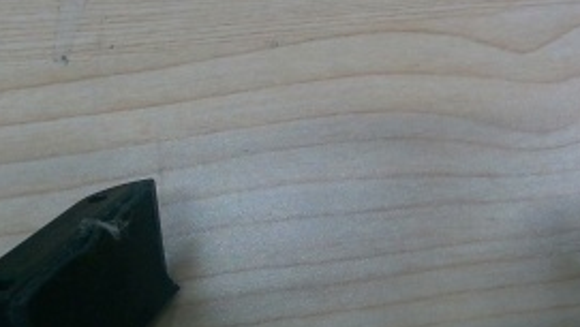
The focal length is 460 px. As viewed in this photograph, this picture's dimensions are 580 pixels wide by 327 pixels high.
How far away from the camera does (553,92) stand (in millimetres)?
109

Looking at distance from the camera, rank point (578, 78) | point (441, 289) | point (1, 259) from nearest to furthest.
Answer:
point (1, 259) < point (441, 289) < point (578, 78)

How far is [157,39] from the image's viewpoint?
0.127 m

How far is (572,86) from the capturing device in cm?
11.0

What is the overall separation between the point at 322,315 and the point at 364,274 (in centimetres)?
1.2

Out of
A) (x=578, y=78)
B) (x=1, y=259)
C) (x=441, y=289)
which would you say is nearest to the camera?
(x=1, y=259)

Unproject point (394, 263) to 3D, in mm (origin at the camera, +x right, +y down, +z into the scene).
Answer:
(22, 21, 93)

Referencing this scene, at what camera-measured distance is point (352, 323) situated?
88 mm

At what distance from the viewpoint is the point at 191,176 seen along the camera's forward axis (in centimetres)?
10.7

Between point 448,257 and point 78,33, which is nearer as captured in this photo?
point 448,257

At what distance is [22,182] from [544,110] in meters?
0.123

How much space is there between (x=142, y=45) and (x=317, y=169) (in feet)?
0.192

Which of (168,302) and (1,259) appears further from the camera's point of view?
(168,302)

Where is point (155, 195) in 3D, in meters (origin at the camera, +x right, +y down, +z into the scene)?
(-0.023, 0.006, 0.084)

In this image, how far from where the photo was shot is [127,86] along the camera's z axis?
0.120 metres

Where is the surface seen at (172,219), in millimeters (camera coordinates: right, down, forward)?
(-25, 12, 103)

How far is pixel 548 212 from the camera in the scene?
0.313 feet

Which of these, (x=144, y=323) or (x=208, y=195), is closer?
(x=144, y=323)

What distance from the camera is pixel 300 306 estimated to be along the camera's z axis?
9.1 centimetres

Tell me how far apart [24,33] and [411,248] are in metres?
0.115

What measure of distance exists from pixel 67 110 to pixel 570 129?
0.121 meters

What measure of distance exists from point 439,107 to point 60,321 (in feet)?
0.290

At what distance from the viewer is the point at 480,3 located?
0.125 m
